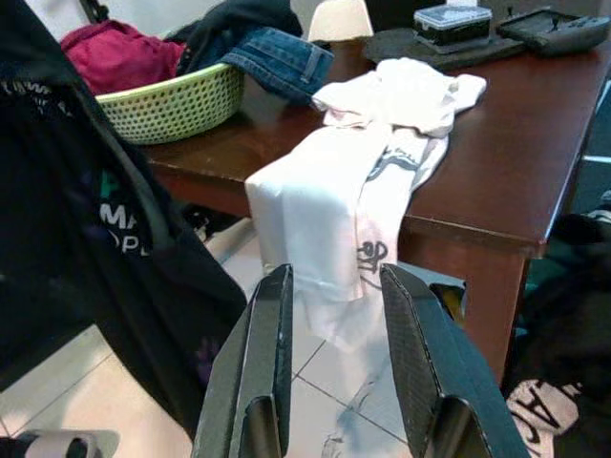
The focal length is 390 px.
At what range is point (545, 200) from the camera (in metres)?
0.32

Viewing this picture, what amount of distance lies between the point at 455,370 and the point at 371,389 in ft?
3.31

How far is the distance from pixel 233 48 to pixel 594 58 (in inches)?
20.59

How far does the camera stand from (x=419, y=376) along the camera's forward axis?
7.6cm

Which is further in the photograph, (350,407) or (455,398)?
(350,407)

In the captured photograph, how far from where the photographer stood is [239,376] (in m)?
0.07

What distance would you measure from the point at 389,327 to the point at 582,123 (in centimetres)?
43.9

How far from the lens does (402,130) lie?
42.1cm

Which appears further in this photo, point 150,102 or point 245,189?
point 150,102

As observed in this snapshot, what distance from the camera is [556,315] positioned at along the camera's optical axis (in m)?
0.38

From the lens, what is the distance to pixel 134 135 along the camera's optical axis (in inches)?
22.95

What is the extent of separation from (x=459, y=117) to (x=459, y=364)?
0.47 meters

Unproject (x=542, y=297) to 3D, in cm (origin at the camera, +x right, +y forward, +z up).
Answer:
(25.3, 40.6, -7.2)

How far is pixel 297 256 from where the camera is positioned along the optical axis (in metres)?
0.39

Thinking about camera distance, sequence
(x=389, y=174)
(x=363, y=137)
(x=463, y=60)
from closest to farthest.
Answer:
1. (x=389, y=174)
2. (x=363, y=137)
3. (x=463, y=60)

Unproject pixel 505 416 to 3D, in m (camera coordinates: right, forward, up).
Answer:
(0.033, 0.063, -0.031)

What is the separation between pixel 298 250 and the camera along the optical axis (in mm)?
382

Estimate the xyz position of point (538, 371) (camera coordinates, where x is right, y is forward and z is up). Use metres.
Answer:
(0.236, 0.384, -0.142)

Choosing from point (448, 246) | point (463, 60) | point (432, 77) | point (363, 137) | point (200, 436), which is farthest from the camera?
point (463, 60)

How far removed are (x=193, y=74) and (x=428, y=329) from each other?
21.44 inches

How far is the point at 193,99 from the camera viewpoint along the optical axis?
22.22 inches

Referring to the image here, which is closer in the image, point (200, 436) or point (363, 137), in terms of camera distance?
point (200, 436)

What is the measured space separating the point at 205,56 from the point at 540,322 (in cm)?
55.1
